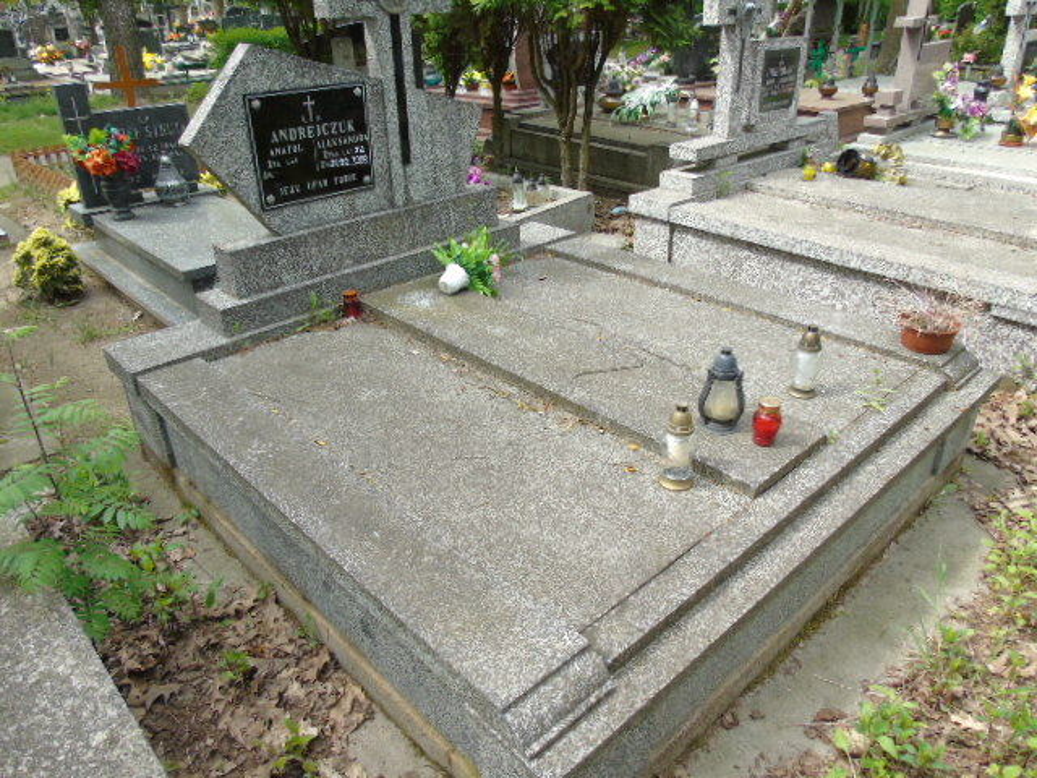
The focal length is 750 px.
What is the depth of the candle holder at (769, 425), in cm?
195.0
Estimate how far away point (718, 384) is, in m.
1.849
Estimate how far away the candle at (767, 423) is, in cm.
195.0
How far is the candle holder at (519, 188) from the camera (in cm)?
359.5
